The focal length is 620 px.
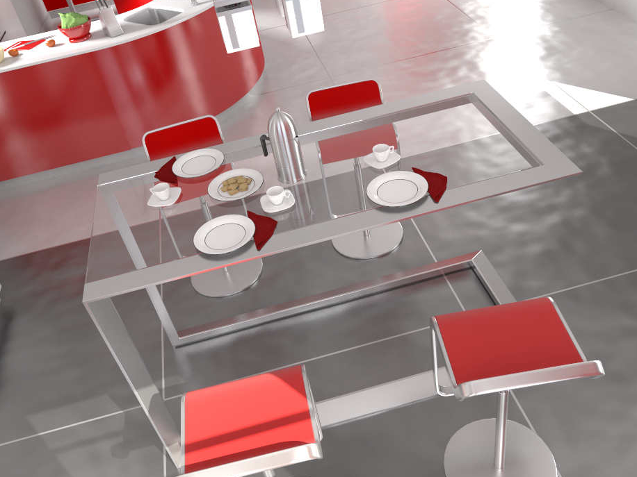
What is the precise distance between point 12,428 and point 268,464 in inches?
73.6

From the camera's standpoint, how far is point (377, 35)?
5.87 m

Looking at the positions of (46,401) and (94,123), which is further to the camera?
(94,123)

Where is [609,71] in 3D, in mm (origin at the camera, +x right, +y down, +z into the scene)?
(2183, -1257, 4629)

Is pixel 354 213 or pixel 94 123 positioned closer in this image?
pixel 354 213

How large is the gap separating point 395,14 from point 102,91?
10.5 feet

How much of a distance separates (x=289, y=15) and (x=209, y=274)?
77.8 inches

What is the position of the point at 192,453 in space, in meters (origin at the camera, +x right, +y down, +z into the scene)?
(-0.36, 0.62, 1.77)

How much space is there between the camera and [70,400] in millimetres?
2964

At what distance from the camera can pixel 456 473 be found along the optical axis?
7.73ft

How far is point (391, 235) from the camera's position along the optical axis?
3.53m

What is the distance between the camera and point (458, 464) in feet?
7.83

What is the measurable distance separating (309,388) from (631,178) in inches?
105

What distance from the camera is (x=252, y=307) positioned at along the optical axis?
3.26 m

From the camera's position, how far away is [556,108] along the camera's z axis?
14.2ft

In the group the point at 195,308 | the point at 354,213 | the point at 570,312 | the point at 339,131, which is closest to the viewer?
the point at 354,213

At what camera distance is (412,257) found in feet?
11.0

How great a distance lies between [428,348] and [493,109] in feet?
3.67

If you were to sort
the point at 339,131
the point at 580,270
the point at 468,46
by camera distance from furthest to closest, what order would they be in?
the point at 468,46, the point at 580,270, the point at 339,131

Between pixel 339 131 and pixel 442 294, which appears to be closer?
pixel 339 131

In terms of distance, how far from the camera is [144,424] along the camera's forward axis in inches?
110

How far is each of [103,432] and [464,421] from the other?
1601 mm

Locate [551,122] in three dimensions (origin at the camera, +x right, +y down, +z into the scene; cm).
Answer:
(159, -79, 421)
